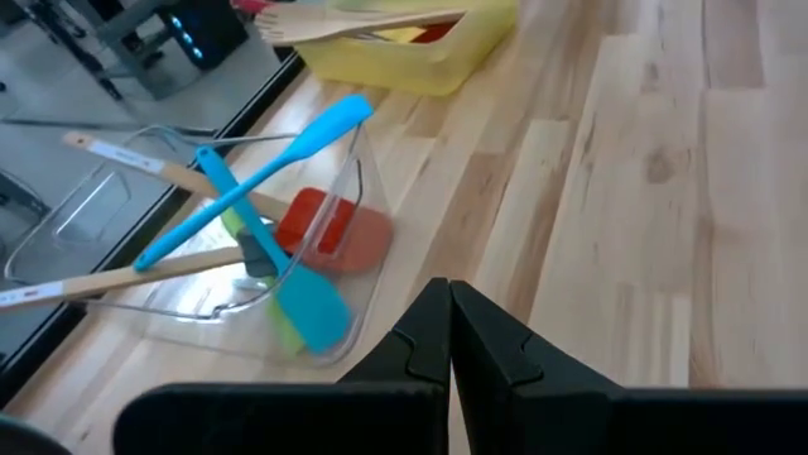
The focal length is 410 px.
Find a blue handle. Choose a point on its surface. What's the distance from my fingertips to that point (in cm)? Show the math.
Where the fingertips would meet: pixel (444, 303), depth ≈ 11.0 cm
Blue handle: pixel (346, 114), depth ≈ 27.1 cm
Forward = object depth - fingertip depth = 27.1 - 11.0 = 16.1 cm
Right of the fingertips ≈ -5.0 cm
Down from the fingertips ≈ -9.7 cm
Straight-line distance = sqrt(forward^2 + right^2 + down^2) = sqrt(16.1^2 + (-5.0)^2 + (-9.7)^2) = 19.4 cm
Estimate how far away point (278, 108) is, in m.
0.562
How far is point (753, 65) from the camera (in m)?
0.353
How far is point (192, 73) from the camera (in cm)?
337.2
